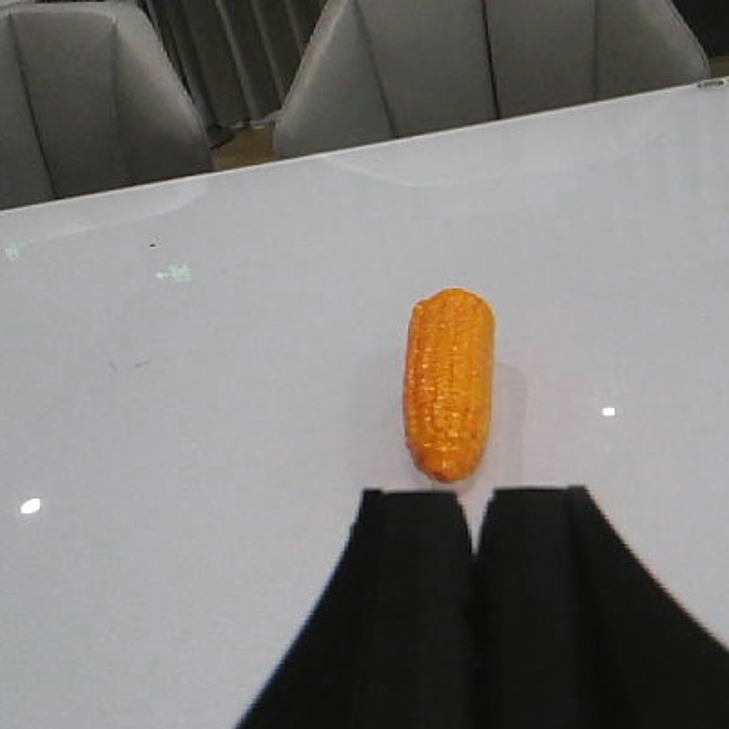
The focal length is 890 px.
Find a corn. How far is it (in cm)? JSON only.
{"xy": [454, 325], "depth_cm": 44.6}
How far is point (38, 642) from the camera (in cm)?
36.8
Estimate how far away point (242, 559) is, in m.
0.389
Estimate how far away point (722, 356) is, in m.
0.452
